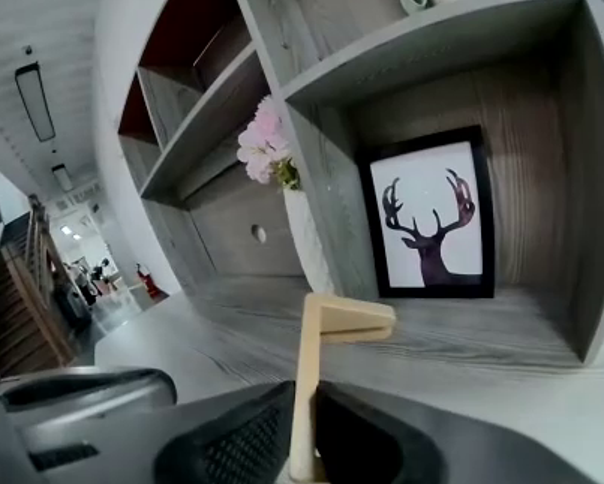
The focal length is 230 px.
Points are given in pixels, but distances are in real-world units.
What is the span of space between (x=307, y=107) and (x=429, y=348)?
0.915 feet

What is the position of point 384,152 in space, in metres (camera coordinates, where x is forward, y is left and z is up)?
(0.268, -0.101, 0.114)

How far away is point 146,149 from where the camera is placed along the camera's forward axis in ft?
2.03

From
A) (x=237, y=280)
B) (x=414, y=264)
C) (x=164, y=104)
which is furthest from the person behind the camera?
(x=237, y=280)

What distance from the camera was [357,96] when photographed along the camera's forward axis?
0.791 ft

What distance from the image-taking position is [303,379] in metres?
0.10

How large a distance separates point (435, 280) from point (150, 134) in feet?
2.79

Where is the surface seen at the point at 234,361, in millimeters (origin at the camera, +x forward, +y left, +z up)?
(274, 93, -161)

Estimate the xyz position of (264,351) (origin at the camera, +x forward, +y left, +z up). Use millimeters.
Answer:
(279, 51, -146)

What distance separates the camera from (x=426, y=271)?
0.886ft

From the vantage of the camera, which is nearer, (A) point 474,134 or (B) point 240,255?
(A) point 474,134

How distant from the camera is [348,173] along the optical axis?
27.4cm

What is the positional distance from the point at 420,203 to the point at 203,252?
680mm

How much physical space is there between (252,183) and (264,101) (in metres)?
0.23

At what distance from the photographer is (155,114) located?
37.9 centimetres

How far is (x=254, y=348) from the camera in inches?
11.49

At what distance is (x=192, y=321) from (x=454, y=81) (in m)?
0.59

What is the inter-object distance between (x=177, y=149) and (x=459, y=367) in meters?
0.53

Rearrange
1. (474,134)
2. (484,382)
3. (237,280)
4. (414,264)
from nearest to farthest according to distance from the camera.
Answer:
(484,382) → (474,134) → (414,264) → (237,280)

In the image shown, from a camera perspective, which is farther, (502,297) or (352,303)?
(502,297)

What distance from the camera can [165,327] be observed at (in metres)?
0.46

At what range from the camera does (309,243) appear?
1.051 ft

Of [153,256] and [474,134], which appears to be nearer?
[474,134]
